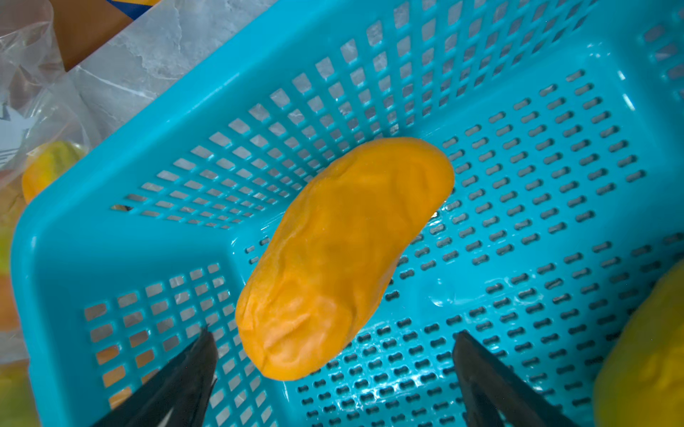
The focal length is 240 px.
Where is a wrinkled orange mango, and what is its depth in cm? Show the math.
Position in the image: (343, 258)
Endpoints: (260, 370), (409, 137)
Size in the image = √((409 − 260)² + (370 − 137)²) = 277 px
Actual size ≈ 14.3 cm
Distance = focal length × actual size ÷ size in the image = 240 × 14.3 ÷ 277 = 12.4 cm
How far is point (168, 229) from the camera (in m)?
0.150
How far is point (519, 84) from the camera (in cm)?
14.7
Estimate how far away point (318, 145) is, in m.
0.139
